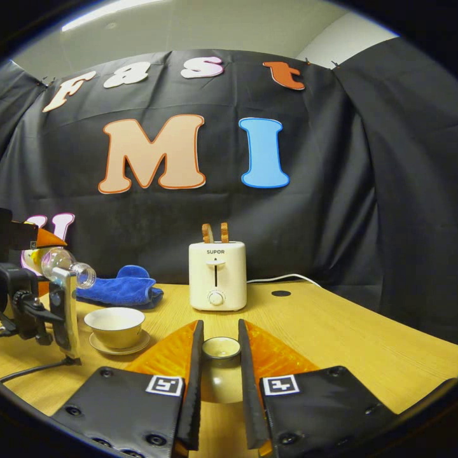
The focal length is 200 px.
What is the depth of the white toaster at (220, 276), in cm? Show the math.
True size ≈ 12.2 cm
Opposite edges: (189, 276), (245, 276)
Apparent size = 245 - 189 = 56 px
Depth = focal length * true size / apparent size = 200 * 12.2 / 56 = 43.6 cm
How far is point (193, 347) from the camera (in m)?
0.098
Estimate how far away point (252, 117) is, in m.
0.655
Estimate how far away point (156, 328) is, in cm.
32.6
